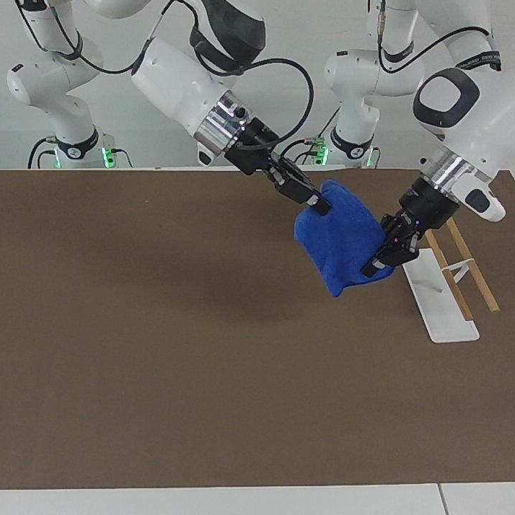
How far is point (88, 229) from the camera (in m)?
1.115
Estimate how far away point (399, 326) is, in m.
0.967
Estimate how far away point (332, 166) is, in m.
1.380
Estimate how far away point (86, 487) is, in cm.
77.6
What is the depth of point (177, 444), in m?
0.821
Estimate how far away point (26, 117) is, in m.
1.811
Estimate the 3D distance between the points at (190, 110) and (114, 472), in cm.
63.3
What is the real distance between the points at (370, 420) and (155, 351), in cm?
44.7
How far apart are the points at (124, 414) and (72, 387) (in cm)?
12.1
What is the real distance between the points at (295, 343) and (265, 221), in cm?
34.1
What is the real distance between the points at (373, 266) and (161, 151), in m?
1.447
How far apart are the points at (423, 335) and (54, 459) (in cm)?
78.0
